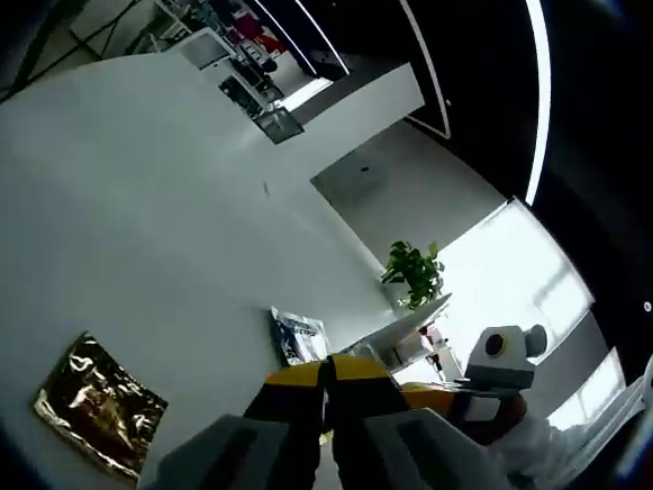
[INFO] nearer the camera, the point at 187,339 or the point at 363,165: The point at 187,339.
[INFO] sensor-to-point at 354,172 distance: 12ft.
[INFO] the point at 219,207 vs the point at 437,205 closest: The point at 219,207.
